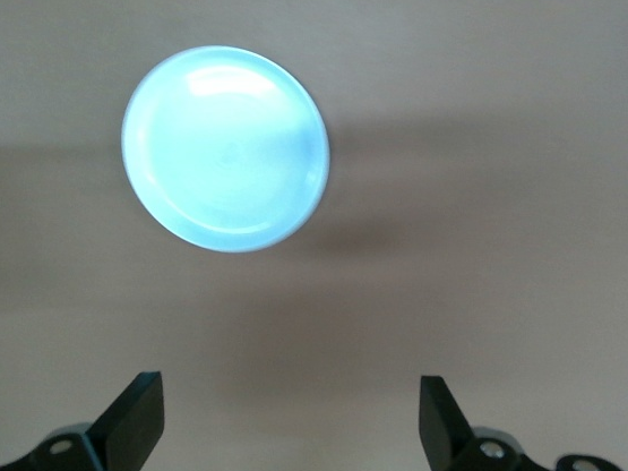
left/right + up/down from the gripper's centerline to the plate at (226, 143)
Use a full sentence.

Before approaching the plate at (226, 143), the arm must first move 78 millimeters to the left and 109 millimeters up.

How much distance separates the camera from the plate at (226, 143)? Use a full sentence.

The z-distance from the camera to the plate at (226, 143) is 410 millimeters.

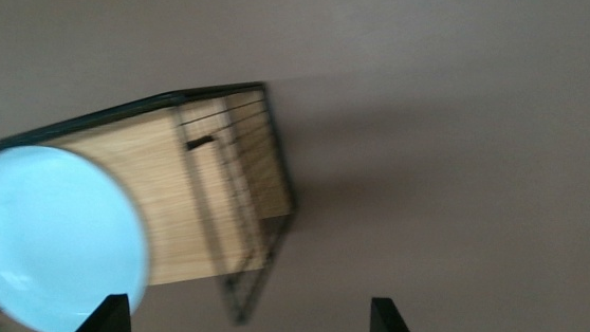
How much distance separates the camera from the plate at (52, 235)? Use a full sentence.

The z-distance from the camera to the plate at (52, 235) is 378 millimeters.

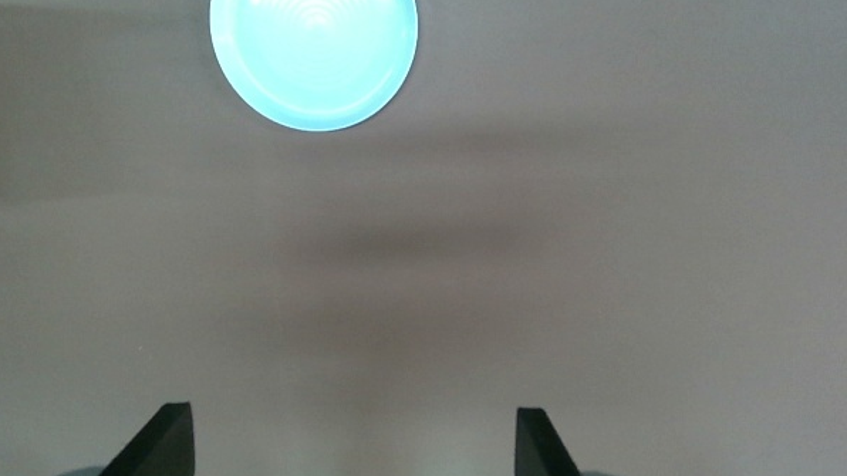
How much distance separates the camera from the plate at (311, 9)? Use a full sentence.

The z-distance from the camera to the plate at (311, 9) is 501 millimeters.

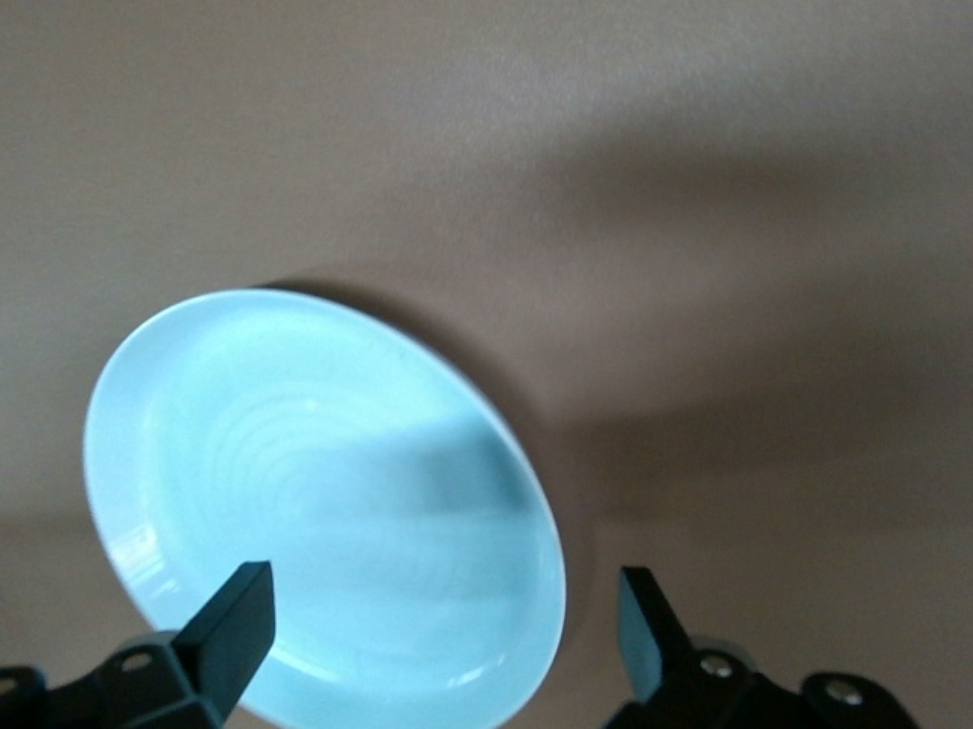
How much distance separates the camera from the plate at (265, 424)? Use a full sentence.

The z-distance from the camera to the plate at (265, 424) is 212 millimeters.

